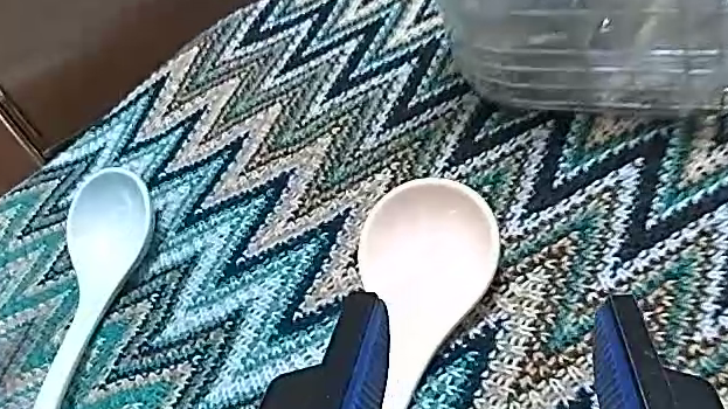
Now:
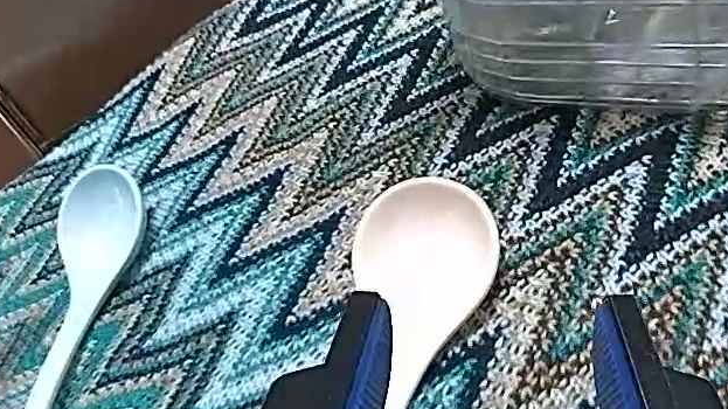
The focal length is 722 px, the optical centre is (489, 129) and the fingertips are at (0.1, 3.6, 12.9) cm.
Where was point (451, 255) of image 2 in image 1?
[453, 253]
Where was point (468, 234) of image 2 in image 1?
[469, 233]
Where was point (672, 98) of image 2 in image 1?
[663, 104]
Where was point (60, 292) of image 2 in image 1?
[68, 292]
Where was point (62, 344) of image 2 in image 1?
[71, 342]
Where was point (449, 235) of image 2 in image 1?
[450, 234]
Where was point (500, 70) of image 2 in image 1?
[499, 77]
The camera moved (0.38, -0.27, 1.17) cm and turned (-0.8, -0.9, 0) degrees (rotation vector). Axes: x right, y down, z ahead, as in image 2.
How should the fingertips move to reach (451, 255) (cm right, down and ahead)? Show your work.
In image 1: (453, 253)
Lens distortion: small
Corrected for the turn = (453, 253) rotated by (0.8, 0.9, 0) degrees = (464, 243)
Disparity in x = 464 - 451 = 13 px
Pixels from centre = 464 - 489 = -25 px
Depth = (focal length * move right - pixels from centre * move ahead) / disparity = (722 * 0.38 - (-25) * 1.17) / 13 = (274.36 - (-29.25)) / 13 = 303.61 / 13 = 23.4 cm
Right of the camera = (x - centre x) * depth / focal length = (451 - 489) * 23.4 / 722 = -1.2 cm
Down from the camera = (y - centre y) * depth / focal length = (255 - 129) * 23.4 / 722 = 4.1 cm
Offset = (right, down, depth) - fingertips = (-1.2, 4.1, 23.4) - (0.1, 3.6, 12.9) = (-1.3, 0.5, 10.5) cm
If I closed now, would that point be between the fingertips? no
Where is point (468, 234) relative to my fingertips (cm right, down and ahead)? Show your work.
In image 1: (469, 233)
Lens distortion: small
Corrected for the turn = (469, 233) rotated by (0.8, 0.9, 0) degrees = (480, 223)
Disparity in x = 480 - 468 = 12 px
Pixels from centre = 480 - 489 = -9 px
Depth = (focal length * move right - pixels from centre * move ahead) / disparity = (722 * 0.38 - (-9) * 1.17) / 12 = (274.36 - (-10.53)) / 12 = 284.89 / 12 = 23.7 cm
Right of the camera = (x - centre x) * depth / focal length = (468 - 489) * 23.7 / 722 = -0.7 cm
Down from the camera = (y - centre y) * depth / focal length = (234 - 129) * 23.7 / 722 = 3.4 cm
Offset = (right, down, depth) - fingertips = (-0.7, 3.4, 23.7) - (0.1, 3.6, 12.9) = (-0.8, -0.2, 10.8) cm
If I closed now, would that point be between the fingertips? no
